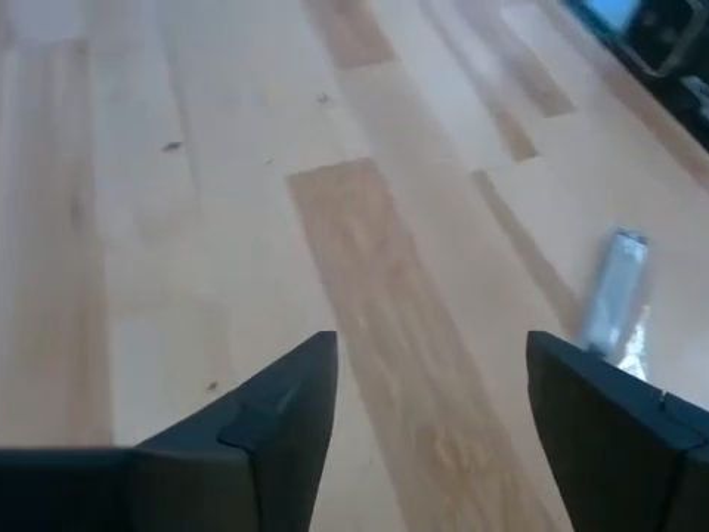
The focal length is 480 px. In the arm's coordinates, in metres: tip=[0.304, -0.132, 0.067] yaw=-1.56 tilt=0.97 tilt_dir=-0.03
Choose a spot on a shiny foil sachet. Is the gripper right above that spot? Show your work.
Shiny foil sachet: pixel (616, 293)
Where the gripper would land: (413, 448)
Offset right in the picture ≈ 0.091 m
Offset up in the picture ≈ 0.065 m
Picture right, in the arm's axes = (cos(yaw), sin(yaw)) = (cos(-1.56), sin(-1.56)) = (0.011, -1.000)
Picture up, in the arm's axes = (-sin(yaw), cos(yaw)) = (1.000, 0.011)
Move = offset right × picture right + offset up × picture up = 0.091 × (0.011, -1.000) + 0.065 × (1.000, 0.011) = (0.066, -0.090) m
New position = tip + move = (0.304, -0.132) + (0.066, -0.090) = (0.370, -0.222) m
Length of the move = √(0.066² + (-0.090)²) = 0.112 m
Lined up (within 0.02 m)? 0.112 ≥ 0.02, so no
